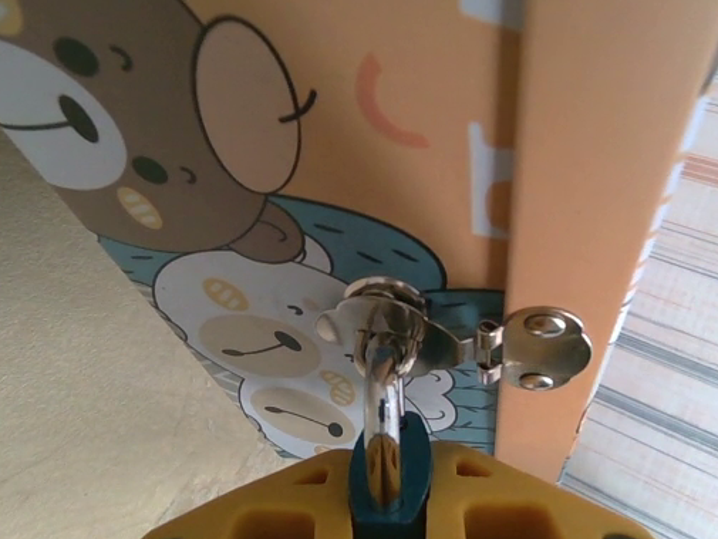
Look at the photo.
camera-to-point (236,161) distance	6.4 centimetres
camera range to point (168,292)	9.5 centimetres
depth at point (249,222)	7.3 centimetres
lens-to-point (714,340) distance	61.7 centimetres
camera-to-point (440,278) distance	7.0 centimetres
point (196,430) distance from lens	19.7 centimetres
